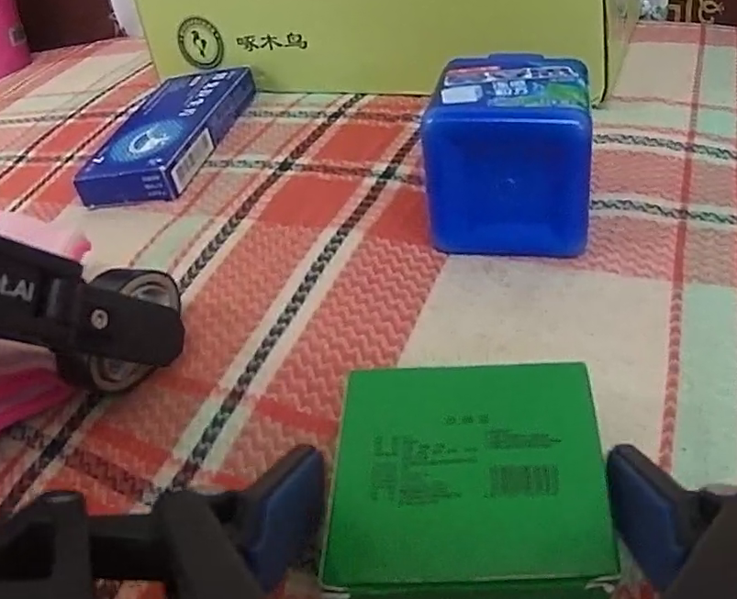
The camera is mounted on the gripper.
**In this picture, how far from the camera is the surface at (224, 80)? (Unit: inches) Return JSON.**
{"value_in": 14.1}

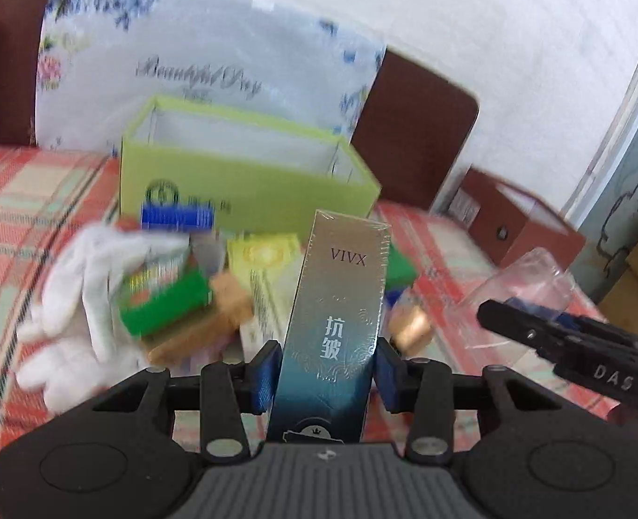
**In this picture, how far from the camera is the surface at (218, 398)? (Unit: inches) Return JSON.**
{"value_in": 3.1}

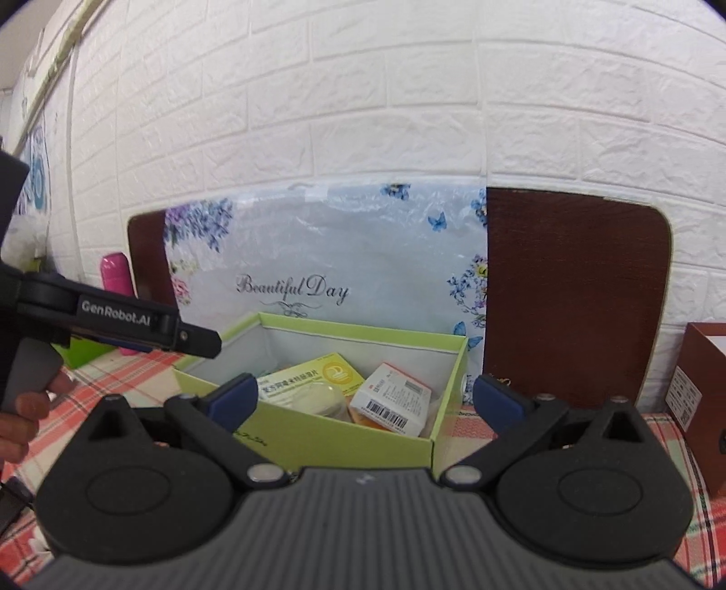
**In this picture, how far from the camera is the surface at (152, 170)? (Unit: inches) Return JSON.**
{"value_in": 19.7}

